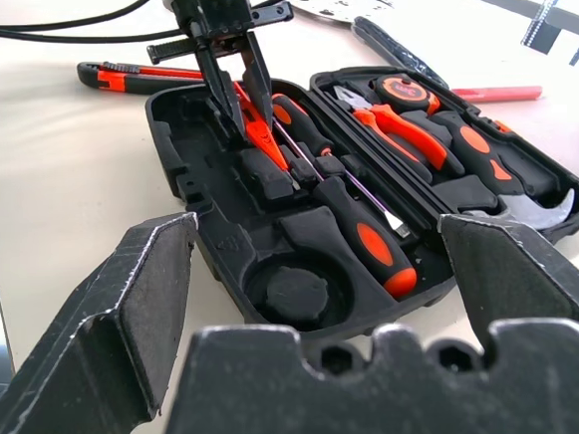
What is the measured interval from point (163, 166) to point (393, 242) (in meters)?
0.150

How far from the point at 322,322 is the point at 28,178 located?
0.736 ft

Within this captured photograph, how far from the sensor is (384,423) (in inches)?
1.53

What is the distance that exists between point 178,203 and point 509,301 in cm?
23.7

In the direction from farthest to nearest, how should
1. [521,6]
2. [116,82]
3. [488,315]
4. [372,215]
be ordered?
[521,6]
[116,82]
[372,215]
[488,315]

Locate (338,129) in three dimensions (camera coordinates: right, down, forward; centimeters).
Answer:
(3.9, -6.9, 30.9)

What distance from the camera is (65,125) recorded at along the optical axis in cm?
32.0

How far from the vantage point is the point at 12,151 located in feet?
0.945

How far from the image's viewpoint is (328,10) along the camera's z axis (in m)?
0.634

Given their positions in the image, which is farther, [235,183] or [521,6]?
[521,6]

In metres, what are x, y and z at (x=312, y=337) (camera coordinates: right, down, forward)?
(0.010, 0.052, 0.169)

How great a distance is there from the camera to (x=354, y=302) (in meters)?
0.204

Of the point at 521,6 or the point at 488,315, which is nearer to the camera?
the point at 488,315

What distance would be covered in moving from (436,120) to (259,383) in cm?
34.8

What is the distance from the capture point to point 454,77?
476mm

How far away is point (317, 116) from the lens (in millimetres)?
326

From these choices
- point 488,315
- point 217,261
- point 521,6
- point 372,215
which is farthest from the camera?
point 521,6

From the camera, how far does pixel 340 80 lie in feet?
1.271

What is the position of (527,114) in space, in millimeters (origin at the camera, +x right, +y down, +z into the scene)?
(294, -126, 477)

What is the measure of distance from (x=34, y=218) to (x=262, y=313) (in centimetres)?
16.1

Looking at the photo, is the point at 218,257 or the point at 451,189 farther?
the point at 451,189

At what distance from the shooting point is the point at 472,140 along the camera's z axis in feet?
1.047

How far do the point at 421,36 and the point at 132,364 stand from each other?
0.645m
